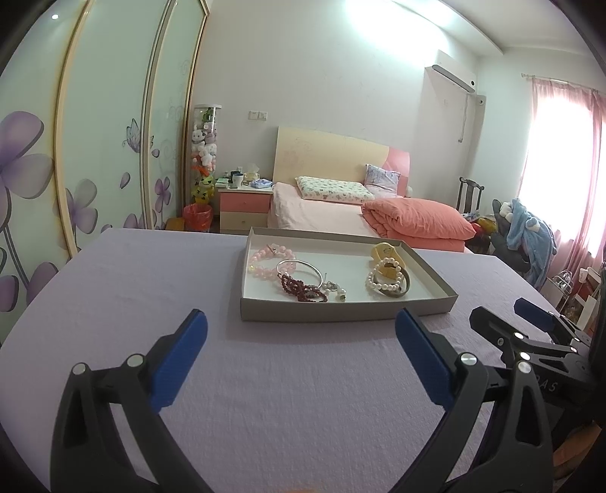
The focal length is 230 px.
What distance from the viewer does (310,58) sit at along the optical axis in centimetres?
170.7

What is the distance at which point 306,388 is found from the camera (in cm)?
19.4

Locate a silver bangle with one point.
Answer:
(303,271)

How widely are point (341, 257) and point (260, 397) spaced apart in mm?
307

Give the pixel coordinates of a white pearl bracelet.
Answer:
(383, 274)

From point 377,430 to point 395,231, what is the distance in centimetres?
127.8

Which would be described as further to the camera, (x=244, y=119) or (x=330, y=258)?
(x=244, y=119)

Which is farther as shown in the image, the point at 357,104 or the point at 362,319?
the point at 357,104

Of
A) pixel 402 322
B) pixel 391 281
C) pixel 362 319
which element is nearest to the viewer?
pixel 402 322

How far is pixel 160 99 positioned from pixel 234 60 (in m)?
0.940

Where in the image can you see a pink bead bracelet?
(261, 261)

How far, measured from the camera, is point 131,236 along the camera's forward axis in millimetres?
391

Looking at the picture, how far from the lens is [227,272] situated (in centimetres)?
34.4

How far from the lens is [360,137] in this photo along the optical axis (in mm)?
2171

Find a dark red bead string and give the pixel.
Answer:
(299, 290)

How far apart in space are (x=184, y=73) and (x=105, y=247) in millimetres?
1915

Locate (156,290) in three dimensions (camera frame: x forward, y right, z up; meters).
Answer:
(0.276, -0.203, -0.060)

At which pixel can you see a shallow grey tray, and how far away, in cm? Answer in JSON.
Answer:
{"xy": [341, 310], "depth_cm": 27.0}

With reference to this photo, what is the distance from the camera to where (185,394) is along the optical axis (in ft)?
0.529

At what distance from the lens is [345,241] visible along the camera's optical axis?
467 millimetres

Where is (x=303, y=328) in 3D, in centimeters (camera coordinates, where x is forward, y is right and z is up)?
(26.7, 0.2, -9.6)

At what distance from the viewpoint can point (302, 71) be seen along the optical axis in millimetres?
1766
